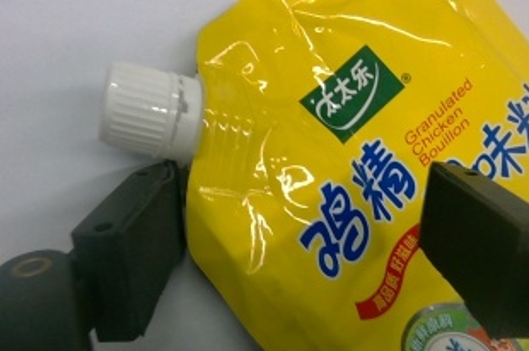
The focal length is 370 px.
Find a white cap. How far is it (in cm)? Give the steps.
Location: (152, 97)
Edge pixels: (106, 102), (199, 124)
Size in the image = √((199 − 106)² + (124 − 102)²) = 96 px
Actual size ≈ 2.1 cm
Depth = focal length × actual size / size in the image = 370 × 2.1 / 96 = 8.1 cm
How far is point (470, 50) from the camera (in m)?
0.129
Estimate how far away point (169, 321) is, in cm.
9.5
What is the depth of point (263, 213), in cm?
9.6
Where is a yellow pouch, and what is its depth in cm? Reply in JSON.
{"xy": [360, 89], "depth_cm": 11.8}
